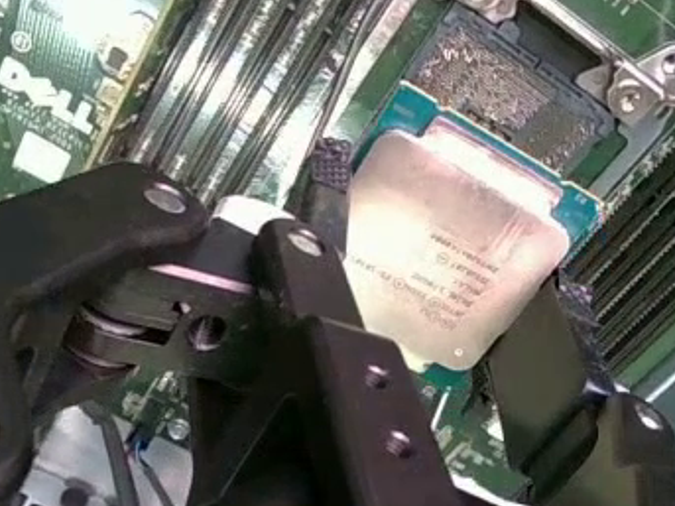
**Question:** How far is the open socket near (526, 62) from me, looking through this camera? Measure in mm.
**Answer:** Roughly 193 mm from the viewpoint.

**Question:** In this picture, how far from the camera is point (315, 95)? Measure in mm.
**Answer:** Approximately 203 mm.

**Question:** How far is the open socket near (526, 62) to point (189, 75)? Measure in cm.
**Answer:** Somewhere around 8.4 cm.

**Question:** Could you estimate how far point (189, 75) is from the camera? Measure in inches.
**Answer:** It's 7.9 in away.

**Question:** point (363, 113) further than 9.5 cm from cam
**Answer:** Yes.

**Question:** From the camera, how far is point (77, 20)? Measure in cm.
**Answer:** Its depth is about 20.1 cm.

